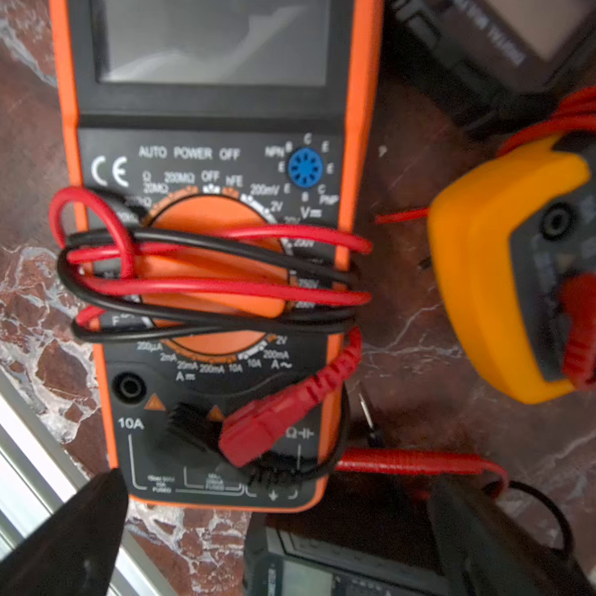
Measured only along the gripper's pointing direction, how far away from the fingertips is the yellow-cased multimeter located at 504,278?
That'd be 1.7 centimetres.
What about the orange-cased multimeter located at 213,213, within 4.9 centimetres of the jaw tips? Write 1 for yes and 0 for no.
0
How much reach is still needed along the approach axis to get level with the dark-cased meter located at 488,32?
Looks like 4.9 centimetres.
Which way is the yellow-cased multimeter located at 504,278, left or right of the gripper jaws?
Should be right.
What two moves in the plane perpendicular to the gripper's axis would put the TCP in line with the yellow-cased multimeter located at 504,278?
The sideways and vertical offset from the gripper's axis to the yellow-cased multimeter located at 504,278 is 5.7 centimetres right and 5.1 centimetres up.
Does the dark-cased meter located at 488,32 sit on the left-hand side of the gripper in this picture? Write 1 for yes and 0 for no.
0
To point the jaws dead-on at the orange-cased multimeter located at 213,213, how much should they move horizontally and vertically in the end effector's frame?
Move the gripper 1.7 centimetres left and 6.4 centimetres up.
